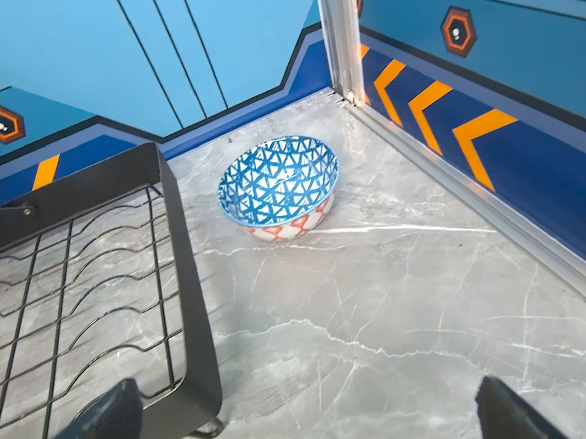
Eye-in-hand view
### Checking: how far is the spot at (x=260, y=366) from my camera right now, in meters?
It's about 0.266 meters away.

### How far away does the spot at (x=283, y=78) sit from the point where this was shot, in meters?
About 0.531 meters from the camera.

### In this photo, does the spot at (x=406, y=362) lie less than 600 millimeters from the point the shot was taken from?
Yep

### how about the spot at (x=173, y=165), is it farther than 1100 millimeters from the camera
Nope

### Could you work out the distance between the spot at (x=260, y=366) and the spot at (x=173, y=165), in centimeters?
Roughly 31.3 centimeters in a straight line.

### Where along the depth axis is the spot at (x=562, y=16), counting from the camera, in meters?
0.230 meters, roughly.

